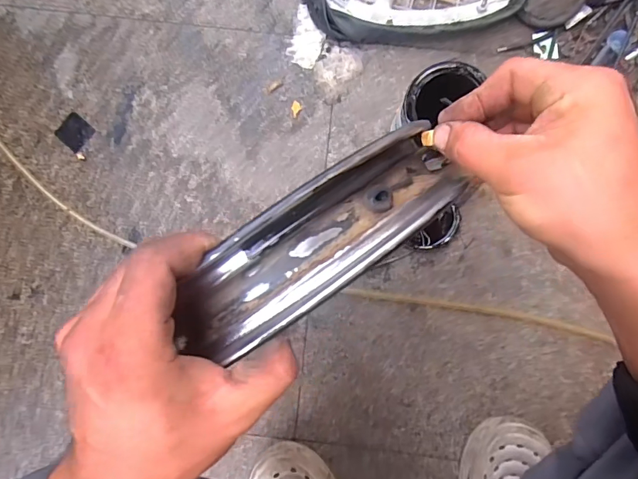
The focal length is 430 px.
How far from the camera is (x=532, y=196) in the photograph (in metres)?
0.218

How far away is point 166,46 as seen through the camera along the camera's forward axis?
65.6 centimetres

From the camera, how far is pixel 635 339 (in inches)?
8.65

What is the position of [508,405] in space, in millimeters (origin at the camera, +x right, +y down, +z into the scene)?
(277, 244, 636)

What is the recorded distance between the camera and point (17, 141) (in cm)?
66.2

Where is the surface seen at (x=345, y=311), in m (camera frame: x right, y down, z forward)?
(0.039, 0.107, 0.649)

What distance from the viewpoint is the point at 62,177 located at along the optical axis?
2.171 feet

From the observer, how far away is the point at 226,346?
0.731ft

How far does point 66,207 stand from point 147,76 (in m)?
0.234

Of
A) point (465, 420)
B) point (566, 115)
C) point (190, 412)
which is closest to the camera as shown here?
point (190, 412)

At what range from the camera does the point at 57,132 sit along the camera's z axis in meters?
0.661

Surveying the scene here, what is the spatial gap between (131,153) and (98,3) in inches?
9.18

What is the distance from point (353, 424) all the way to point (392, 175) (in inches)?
19.84

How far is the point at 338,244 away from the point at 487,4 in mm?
558

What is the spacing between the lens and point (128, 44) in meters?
0.657

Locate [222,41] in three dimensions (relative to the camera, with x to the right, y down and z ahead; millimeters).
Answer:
(-145, -297, 652)

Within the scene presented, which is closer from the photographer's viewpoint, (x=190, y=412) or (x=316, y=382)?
(x=190, y=412)

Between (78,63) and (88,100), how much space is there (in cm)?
5.9

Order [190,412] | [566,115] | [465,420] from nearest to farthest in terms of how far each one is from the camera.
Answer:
[190,412] < [566,115] < [465,420]

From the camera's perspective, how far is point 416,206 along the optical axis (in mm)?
237

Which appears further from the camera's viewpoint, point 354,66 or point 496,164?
point 354,66

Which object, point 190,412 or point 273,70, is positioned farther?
point 273,70

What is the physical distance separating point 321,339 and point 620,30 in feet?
2.028
